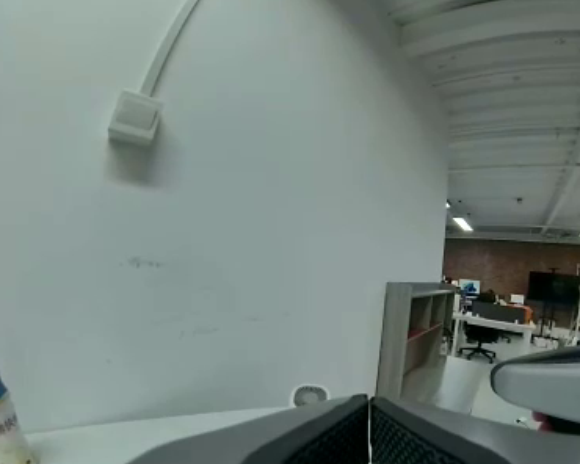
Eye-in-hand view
Seen from the camera, which is farther off, the point at (292, 248) or the point at (433, 115)? That would be the point at (433, 115).
depth of the point at (544, 198) The camera is 2.79m from the point at (544, 198).
How far is the point at (226, 110) from me, looking through this camera? About 0.60m.
what is distance of the point at (491, 215) to the camera Maybe 4.17m.
From the camera's viewpoint, is the point at (571, 179) closer in than the point at (525, 195)? Answer yes or no. yes
how far apart the point at (292, 248) and the point at (433, 115) Roughly 1.76m in a straight line.
distance from the point at (525, 195) to the point at (491, 215)? Around 1.25m.
